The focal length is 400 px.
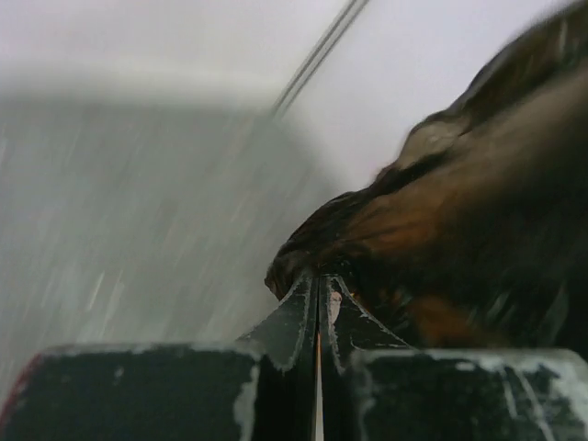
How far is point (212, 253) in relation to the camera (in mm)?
595

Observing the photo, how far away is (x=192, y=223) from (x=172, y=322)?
160 millimetres

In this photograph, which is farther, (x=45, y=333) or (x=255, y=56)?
(x=255, y=56)

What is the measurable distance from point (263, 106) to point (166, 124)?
28.3cm

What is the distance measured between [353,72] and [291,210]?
38.7cm

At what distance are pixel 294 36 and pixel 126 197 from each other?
21.33 inches

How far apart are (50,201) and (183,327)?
22.1 centimetres

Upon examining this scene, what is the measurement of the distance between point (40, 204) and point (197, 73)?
43.9 centimetres

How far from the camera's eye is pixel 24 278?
43.6 cm

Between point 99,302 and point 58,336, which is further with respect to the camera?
point 99,302

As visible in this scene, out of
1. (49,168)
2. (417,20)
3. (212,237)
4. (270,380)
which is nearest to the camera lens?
(270,380)

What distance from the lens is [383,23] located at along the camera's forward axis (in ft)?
2.772

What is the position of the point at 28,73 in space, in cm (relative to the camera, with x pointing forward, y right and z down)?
(59.1, -37.7, -21.0)

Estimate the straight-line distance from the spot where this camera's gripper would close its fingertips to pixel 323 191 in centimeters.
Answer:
71.5

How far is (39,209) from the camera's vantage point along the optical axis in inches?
19.20

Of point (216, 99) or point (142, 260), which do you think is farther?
point (216, 99)

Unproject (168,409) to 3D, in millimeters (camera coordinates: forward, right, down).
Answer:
(31, -10, 15)

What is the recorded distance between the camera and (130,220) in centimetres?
54.8

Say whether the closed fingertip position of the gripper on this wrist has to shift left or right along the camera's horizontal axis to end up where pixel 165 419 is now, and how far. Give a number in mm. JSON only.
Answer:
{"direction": "left", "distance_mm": 19}

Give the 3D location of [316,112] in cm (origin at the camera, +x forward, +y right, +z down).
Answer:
(99.7, 5.8, -27.1)

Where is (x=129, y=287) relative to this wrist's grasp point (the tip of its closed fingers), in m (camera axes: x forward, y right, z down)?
(0.345, -0.208, 0.061)

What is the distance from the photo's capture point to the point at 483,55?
2.383ft

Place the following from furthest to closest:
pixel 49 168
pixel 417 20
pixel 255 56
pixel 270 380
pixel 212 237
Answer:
pixel 255 56
pixel 417 20
pixel 212 237
pixel 49 168
pixel 270 380

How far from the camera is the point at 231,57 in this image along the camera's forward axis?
834mm

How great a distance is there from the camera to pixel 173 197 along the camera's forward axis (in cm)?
61.2

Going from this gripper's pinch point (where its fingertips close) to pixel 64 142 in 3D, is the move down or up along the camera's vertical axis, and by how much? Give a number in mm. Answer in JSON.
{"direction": "up", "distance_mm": 124}

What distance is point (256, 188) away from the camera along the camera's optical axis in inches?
28.92
